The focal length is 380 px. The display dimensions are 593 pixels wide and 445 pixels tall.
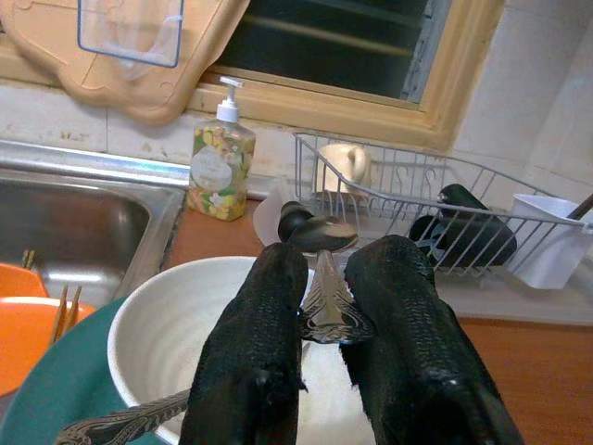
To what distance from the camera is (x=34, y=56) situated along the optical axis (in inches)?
20.95

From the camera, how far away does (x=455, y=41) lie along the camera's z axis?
642 mm

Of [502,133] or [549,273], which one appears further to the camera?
[502,133]

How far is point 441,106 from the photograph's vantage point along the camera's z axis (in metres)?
0.666

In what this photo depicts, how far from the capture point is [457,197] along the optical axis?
0.529 meters

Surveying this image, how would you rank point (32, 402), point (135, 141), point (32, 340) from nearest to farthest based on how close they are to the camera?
point (32, 402)
point (32, 340)
point (135, 141)

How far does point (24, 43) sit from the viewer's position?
1.721ft

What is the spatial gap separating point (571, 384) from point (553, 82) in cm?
54.2

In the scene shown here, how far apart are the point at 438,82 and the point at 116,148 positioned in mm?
568

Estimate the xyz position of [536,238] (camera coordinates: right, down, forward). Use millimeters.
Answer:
(281, 24, 433)

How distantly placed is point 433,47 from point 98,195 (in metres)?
0.612

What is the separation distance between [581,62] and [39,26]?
33.40 inches

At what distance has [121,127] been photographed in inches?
23.16

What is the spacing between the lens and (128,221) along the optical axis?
1.685ft

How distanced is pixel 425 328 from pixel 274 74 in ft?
2.171

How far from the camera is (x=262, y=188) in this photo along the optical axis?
0.618m

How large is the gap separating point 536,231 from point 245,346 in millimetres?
467

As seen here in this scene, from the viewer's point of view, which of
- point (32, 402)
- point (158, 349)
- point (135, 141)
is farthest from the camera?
point (135, 141)

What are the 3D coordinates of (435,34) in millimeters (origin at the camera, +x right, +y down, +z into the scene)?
(249, -328, 662)

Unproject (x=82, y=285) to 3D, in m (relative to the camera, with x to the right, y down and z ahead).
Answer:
(-0.303, 0.095, 0.528)

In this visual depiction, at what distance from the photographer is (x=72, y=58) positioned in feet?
1.759

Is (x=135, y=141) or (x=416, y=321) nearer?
(x=416, y=321)
